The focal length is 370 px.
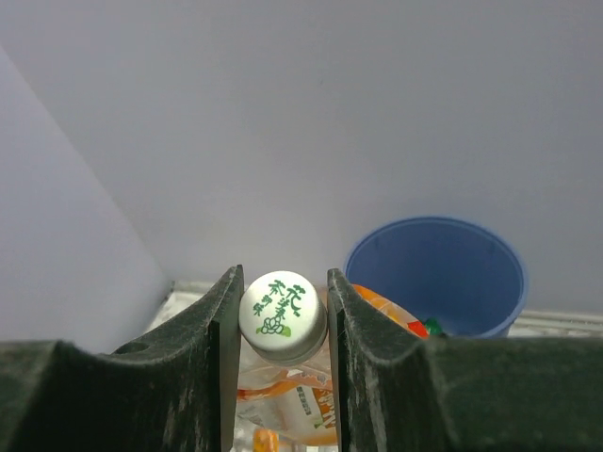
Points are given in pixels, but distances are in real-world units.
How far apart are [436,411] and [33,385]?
4.0 cm

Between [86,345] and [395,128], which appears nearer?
[395,128]

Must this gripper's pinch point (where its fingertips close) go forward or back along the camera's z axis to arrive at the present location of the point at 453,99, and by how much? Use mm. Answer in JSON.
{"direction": "forward", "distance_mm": 371}

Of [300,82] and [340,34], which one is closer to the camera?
[340,34]

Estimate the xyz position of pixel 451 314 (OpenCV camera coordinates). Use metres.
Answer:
(0.275, 0.161, 0.687)

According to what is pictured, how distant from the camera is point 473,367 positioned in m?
0.033

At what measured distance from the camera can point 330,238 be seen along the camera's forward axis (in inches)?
30.55

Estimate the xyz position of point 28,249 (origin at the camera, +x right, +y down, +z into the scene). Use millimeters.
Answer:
(-529, 39, 700)

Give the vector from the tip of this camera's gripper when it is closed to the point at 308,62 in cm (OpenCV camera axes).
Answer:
(1.2, -26.6, 39.5)

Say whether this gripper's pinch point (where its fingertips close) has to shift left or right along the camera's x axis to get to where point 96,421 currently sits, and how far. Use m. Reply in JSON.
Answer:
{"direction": "left", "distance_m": 0.020}

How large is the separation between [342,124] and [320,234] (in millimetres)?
254

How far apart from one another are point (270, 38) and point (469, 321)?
0.578 meters

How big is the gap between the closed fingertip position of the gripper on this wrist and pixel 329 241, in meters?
0.635

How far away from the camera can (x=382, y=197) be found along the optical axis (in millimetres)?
667

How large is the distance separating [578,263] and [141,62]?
829 mm

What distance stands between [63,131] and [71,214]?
0.175 m

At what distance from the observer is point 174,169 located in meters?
0.766

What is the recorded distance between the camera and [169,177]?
0.786 m

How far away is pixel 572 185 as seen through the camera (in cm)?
55.0

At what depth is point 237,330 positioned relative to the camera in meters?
0.119

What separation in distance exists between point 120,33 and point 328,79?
352 millimetres

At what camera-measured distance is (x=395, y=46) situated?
1.630 ft

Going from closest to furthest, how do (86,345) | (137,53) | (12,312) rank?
(137,53)
(12,312)
(86,345)

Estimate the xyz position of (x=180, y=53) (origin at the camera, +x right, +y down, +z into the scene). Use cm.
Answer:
(-20.0, -28.3, 59.0)

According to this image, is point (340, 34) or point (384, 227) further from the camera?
point (384, 227)

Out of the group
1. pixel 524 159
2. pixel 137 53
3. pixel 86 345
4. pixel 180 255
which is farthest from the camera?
pixel 180 255

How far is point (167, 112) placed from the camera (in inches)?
26.50
